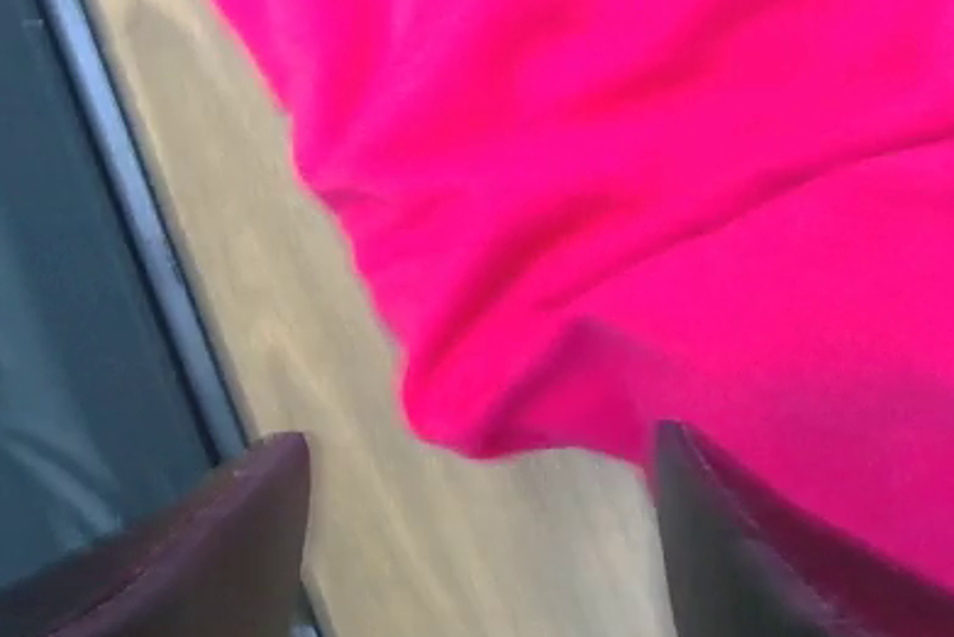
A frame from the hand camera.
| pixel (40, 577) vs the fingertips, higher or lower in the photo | lower |
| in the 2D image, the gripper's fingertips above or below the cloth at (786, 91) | below |
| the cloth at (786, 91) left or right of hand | right |
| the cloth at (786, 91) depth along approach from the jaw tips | 0.079 metres |
